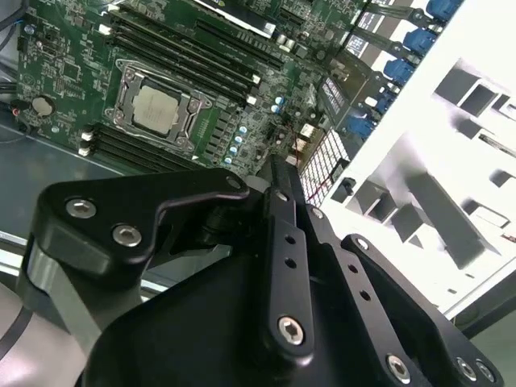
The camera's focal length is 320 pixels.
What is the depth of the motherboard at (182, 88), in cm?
33.6
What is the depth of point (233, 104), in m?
0.336
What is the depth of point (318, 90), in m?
0.319
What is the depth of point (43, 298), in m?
0.080
